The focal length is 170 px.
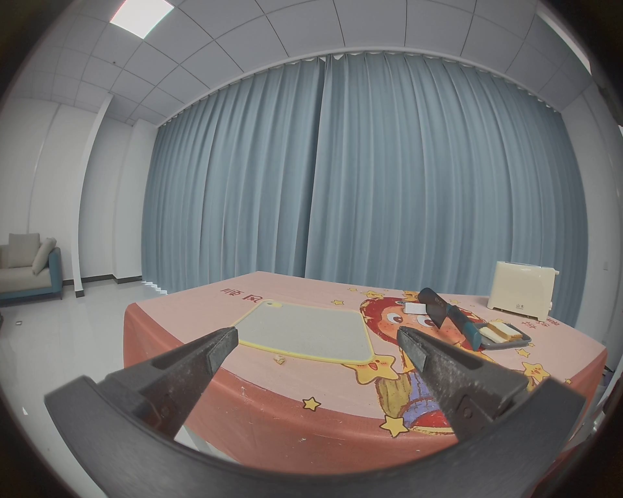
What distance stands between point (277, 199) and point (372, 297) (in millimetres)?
1056

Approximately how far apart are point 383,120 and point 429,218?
82.5cm

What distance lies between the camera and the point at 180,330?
242mm

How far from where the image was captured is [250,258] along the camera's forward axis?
1.459m

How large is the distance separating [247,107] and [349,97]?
1085mm

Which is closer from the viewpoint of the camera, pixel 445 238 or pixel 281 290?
pixel 281 290

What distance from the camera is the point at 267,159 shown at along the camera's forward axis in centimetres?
133.5

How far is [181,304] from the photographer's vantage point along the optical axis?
1.126 feet

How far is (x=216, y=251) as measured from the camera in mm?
1556

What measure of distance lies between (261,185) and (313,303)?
1.199 metres

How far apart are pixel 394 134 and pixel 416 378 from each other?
1.433m

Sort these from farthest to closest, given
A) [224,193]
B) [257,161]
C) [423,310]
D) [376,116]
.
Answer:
[224,193]
[257,161]
[376,116]
[423,310]

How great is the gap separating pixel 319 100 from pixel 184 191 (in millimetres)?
1806

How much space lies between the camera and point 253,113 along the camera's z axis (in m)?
1.368

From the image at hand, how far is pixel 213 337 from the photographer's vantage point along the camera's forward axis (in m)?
0.078

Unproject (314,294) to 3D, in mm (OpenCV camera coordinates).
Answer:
(11, 147, 536)

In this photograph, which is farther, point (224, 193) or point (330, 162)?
point (224, 193)

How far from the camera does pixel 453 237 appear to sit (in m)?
0.943

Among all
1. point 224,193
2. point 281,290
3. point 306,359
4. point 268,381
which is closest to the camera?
point 268,381

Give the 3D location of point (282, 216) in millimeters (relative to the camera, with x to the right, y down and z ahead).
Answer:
(-225, -257, 1305)

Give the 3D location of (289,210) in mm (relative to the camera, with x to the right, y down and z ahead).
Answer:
(-167, -296, 1287)

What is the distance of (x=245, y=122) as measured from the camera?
142.7cm

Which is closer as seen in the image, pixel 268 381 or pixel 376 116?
pixel 268 381
